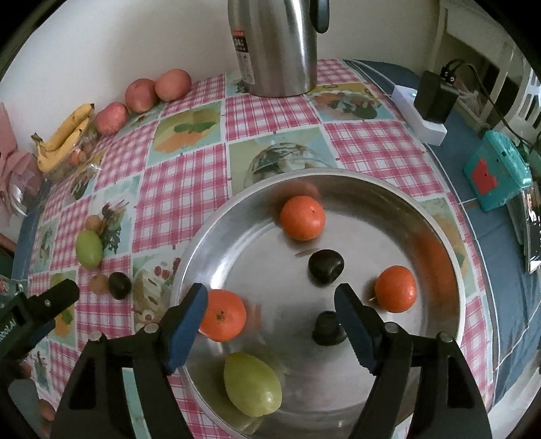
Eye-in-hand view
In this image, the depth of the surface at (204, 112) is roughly 27 centimeters.
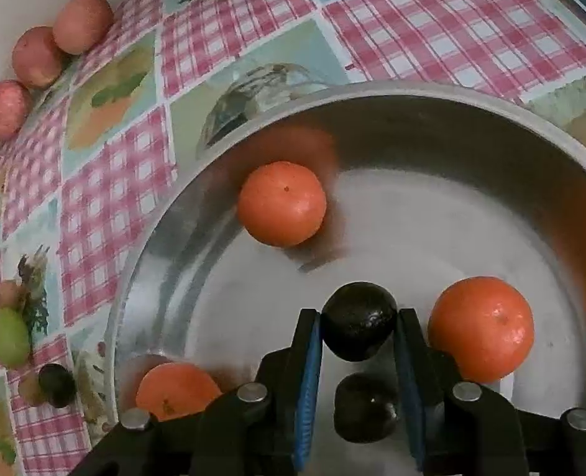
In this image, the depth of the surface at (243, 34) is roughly 24 centimeters.
